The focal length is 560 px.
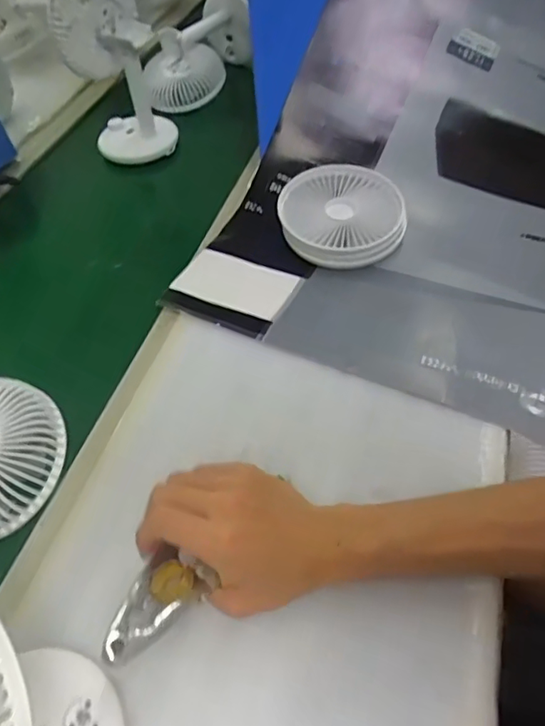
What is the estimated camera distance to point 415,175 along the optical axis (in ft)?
2.073

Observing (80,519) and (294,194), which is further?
(294,194)

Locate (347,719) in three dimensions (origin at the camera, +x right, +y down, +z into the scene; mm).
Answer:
(45, 213, 340)

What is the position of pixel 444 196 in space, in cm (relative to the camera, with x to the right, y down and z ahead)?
(19.3, -18.6, 62.6)

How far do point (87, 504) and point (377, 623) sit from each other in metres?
0.240

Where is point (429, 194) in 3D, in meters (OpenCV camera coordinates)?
(0.176, -0.188, 0.624)

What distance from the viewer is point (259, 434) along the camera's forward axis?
51.1 cm

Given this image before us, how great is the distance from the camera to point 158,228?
2.867 feet

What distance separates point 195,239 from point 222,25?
37.0 cm

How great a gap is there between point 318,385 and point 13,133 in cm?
62.6

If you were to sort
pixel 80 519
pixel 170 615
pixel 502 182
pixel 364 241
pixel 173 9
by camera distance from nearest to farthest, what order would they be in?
pixel 170 615 → pixel 80 519 → pixel 364 241 → pixel 502 182 → pixel 173 9

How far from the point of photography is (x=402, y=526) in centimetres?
36.7

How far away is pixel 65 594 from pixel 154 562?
106mm

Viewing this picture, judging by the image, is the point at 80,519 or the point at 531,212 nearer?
the point at 80,519

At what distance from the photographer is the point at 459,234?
1.958ft

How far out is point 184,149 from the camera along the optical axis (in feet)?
2.654

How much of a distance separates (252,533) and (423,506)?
0.118 meters

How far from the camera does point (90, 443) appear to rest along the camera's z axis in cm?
48.5

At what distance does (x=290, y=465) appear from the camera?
19.49 inches

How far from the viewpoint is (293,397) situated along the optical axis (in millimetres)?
512

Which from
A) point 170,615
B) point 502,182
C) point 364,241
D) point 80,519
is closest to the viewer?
point 170,615

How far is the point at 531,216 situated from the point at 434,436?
1.011 feet

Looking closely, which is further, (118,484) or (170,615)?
(118,484)
